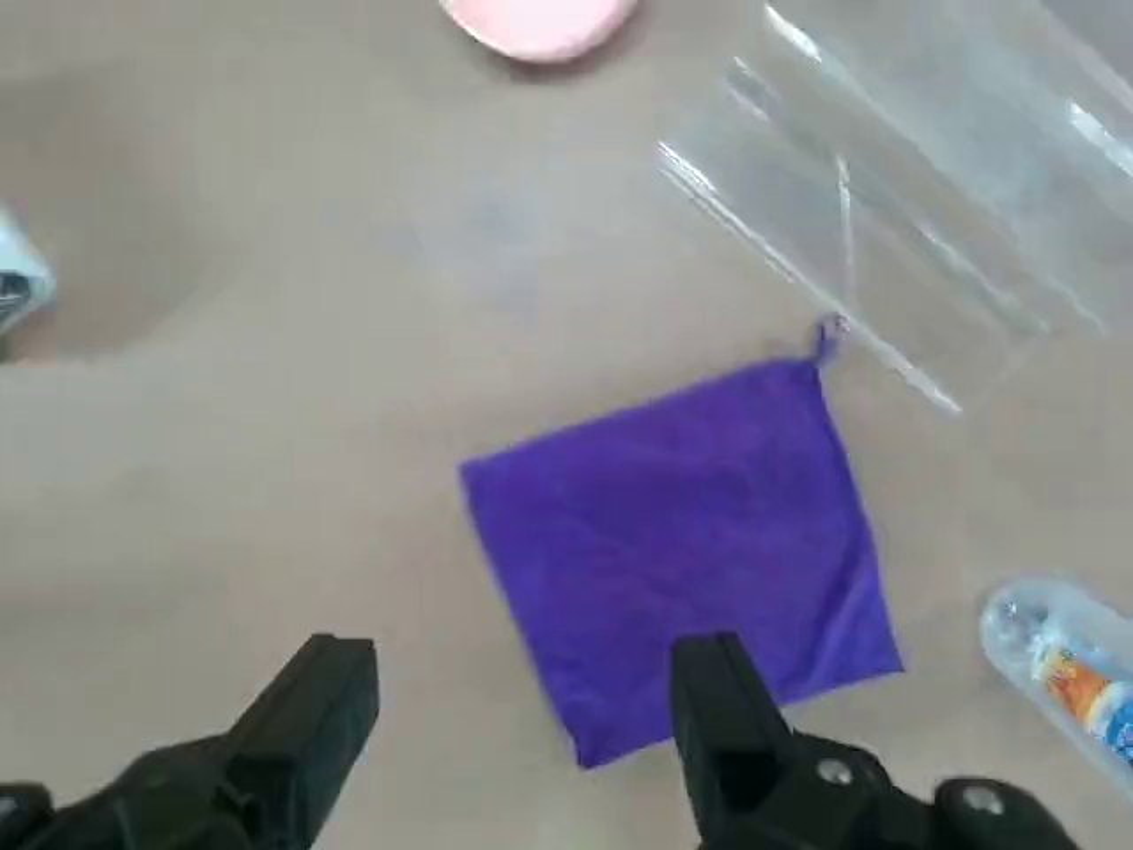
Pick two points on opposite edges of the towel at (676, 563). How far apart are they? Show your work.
Real size ≈ 29.0 cm
Opposite edges: (513, 615), (860, 505)
Size in the image = √((860 − 513)² + (615 − 505)²) = 364 px
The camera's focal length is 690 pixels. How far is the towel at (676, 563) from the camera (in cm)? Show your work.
Distance = focal length × real size ÷ size in the image = 690 × 29.0 ÷ 364 = 55.0 cm
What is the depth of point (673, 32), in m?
0.467
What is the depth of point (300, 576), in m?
0.567
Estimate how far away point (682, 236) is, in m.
0.496
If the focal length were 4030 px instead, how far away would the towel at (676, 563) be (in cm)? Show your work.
Distance = focal length × real size ÷ size in the image = 4030 × 29.0 ÷ 364 = 321.1 cm
